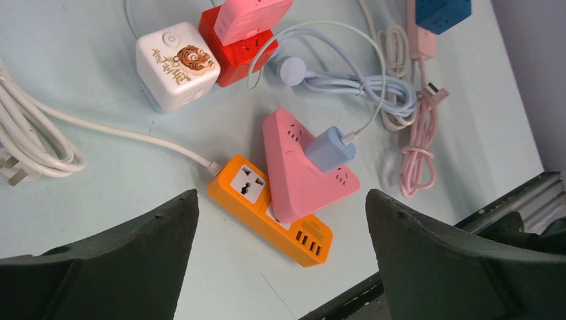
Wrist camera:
- Tell me which of the spot at pixel (11, 200) and the spot at pixel (250, 129) sits nearer to the lens.
- the spot at pixel (11, 200)
- Can you tell how far the spot at pixel (408, 245) is from the camera (metres)?
- 0.098 meters
- I'd like to know the distance between the spot at pixel (548, 219) and the spot at pixel (439, 287). Use metres.
- 0.759 meters
- What's the range from the camera to the spot at pixel (548, 219) (metres)?
- 0.617 meters
- Taking the spot at pixel (439, 287) as the reference, how far behind it is the spot at pixel (301, 37) in depth (metres)?
- 0.332 meters
- Estimate the distance between the camera and the spot at pixel (81, 300). Use metres.
- 0.063 meters
- How far is the spot at pixel (250, 129) from the spot at pixel (11, 200) (metres)?
- 0.241 meters
